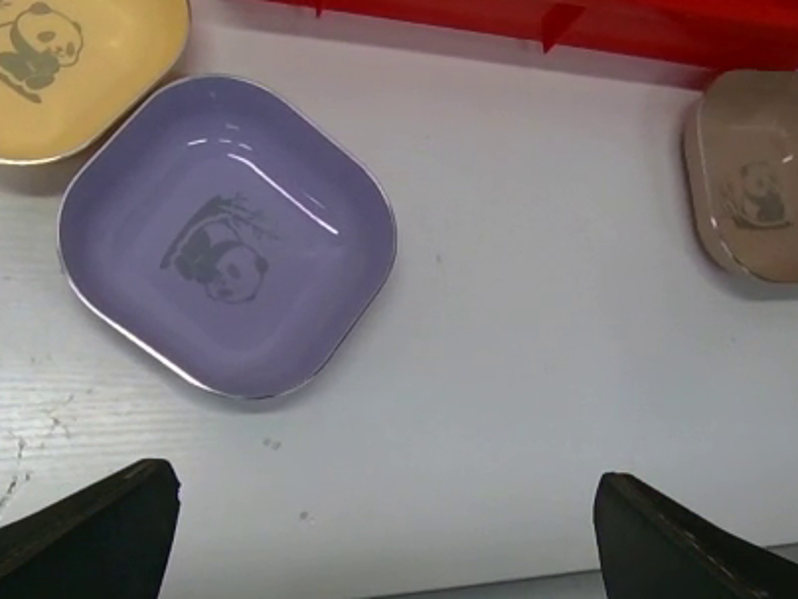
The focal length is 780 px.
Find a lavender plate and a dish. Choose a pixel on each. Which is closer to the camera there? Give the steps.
Lavender plate: pixel (226, 234), depth ≈ 40.4 cm
Dish: pixel (775, 141), depth ≈ 54.0 cm
Depths: 40.4 < 54.0
Closer: lavender plate
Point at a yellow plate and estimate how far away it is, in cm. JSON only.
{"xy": [14, 30], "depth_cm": 38.1}
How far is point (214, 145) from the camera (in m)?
0.402
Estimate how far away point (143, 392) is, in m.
0.382
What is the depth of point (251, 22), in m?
0.425
